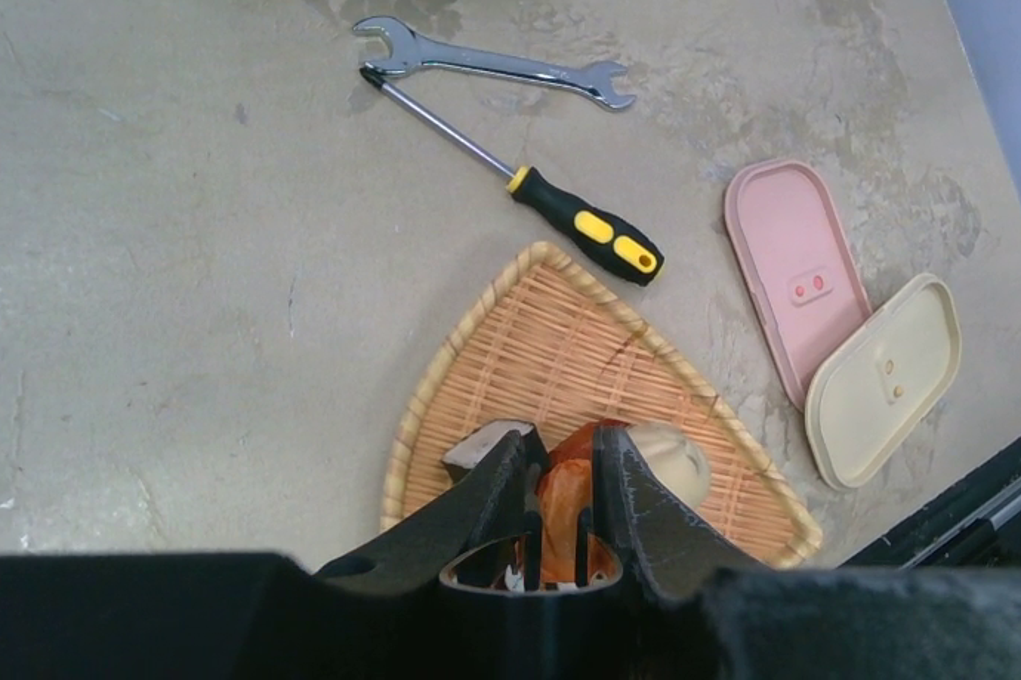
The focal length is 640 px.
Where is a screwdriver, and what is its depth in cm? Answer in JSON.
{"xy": [613, 243], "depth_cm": 36.5}
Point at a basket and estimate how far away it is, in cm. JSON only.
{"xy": [552, 358], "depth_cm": 34.8}
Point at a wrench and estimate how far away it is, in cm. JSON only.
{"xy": [416, 52], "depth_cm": 35.5}
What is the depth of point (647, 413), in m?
0.37
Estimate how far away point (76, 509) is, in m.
0.26
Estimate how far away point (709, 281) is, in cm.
42.6
